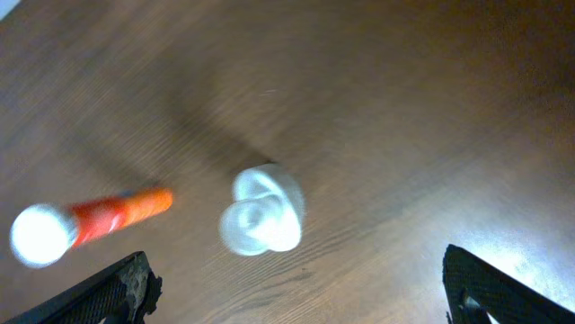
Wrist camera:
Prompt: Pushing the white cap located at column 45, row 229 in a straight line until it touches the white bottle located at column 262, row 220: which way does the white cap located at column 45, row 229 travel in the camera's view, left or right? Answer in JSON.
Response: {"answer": "right"}

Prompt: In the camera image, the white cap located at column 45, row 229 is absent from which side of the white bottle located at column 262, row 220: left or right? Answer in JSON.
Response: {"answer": "right"}

